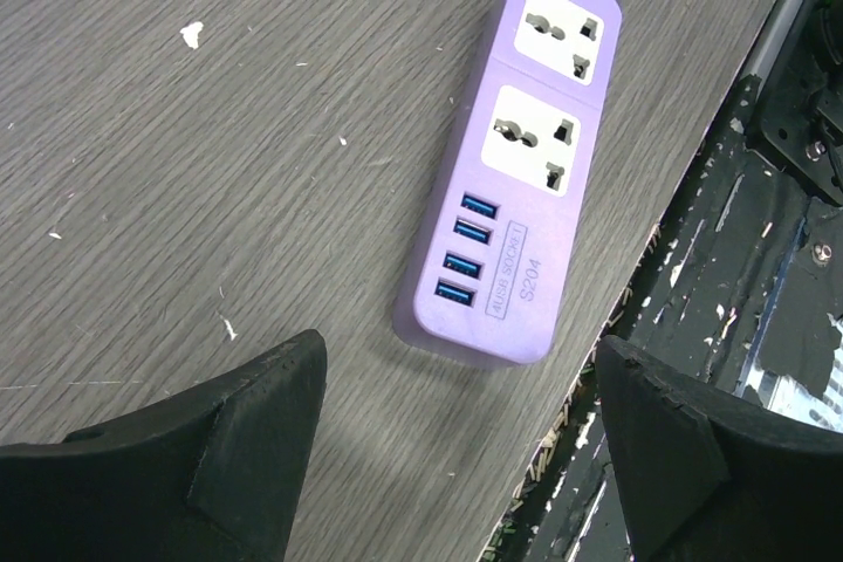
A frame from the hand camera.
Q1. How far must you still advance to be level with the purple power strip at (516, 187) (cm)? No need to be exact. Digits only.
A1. 5

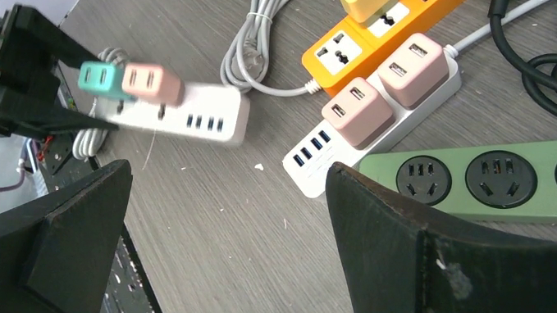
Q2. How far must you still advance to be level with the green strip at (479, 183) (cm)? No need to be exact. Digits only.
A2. 3

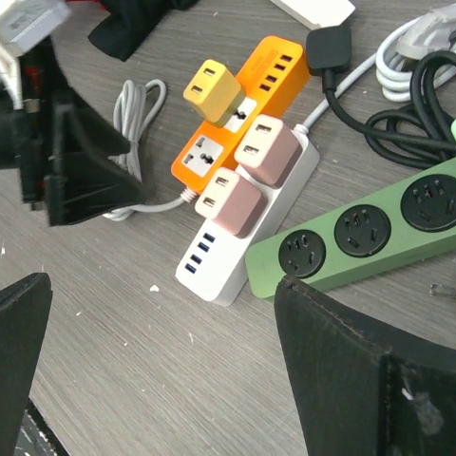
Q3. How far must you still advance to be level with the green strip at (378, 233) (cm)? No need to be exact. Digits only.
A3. 9

